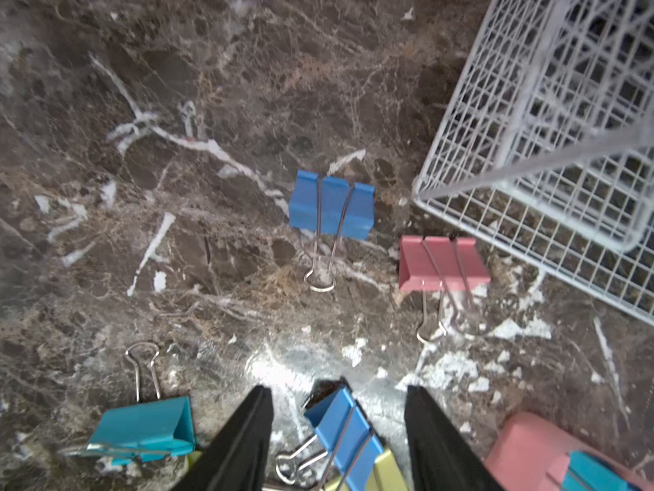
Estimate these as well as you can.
(1) is pixel x=445, y=421 behind the pink clip at pixel x=444, y=263 depth-wise
Format: JSON
Solution: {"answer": false}
(2) Estimate the distance from the camera to the blue clip at pixel x=346, y=434. I need it in m. Format: JSON
Solution: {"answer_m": 0.174}
(3) How far into the scene is pixel x=68, y=405, counting from the camera (m)? Format: JSON
Solution: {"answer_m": 0.181}
(4) What distance is pixel x=125, y=440 from the camera at (m)? Format: JSON
Solution: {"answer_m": 0.161}
(5) What's the 3D distance the blue clip at pixel x=346, y=434 to the pink clip at pixel x=444, y=263 (m)? Format: JSON
Solution: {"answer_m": 0.118}
(6) Distance from pixel x=60, y=314 to pixel x=20, y=217 (m)? Format: JSON
Solution: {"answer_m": 0.060}
(7) Can you tell how far pixel x=60, y=314 is from the camera (m)? Format: JSON
Solution: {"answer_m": 0.178}
